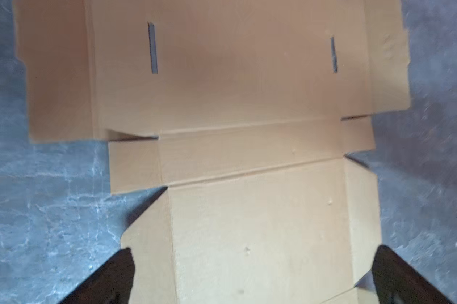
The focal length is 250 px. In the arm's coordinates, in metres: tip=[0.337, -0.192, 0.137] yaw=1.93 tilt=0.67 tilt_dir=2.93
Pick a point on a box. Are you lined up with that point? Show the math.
Box: pixel (198, 57)
Where the gripper would land if lowered straight down: (190, 197)
Gap right in the image: about 0.005 m
Gap up in the image: about 0.117 m
Image right, in the arm's axes = (cos(yaw), sin(yaw)) = (cos(1.93), sin(1.93)) = (-0.352, 0.936)
Image up, in the arm's axes = (-sin(yaw), cos(yaw)) = (-0.936, -0.352)
Move = gap right * image right + gap up * image up = 0.005 * (-0.352, 0.936) + 0.117 * (-0.936, -0.352) = (-0.111, -0.037) m
Goal = tip + move = (0.337, -0.192) + (-0.111, -0.037) = (0.226, -0.229) m
Length of the move = sqrt((-0.111)^2 + (-0.037)^2) = 0.117 m
Lined up (within 0.02 m)? 0.117 >= 0.02, so no
